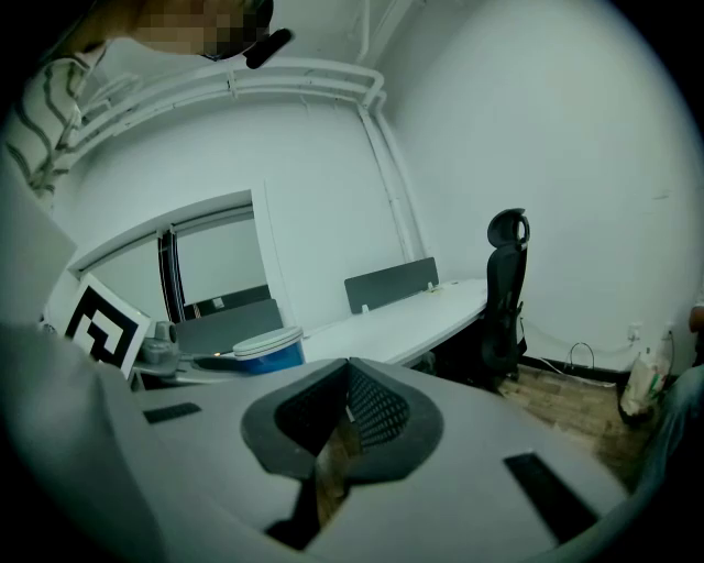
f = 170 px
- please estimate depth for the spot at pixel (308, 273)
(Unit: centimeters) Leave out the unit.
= 109.7
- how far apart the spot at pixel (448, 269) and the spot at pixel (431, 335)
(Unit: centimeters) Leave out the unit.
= 102.8
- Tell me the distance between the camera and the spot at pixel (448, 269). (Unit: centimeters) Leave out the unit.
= 136.0
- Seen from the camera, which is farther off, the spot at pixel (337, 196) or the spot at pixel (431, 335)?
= spot at pixel (337, 196)
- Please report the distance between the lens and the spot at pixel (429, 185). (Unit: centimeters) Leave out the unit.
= 129.8
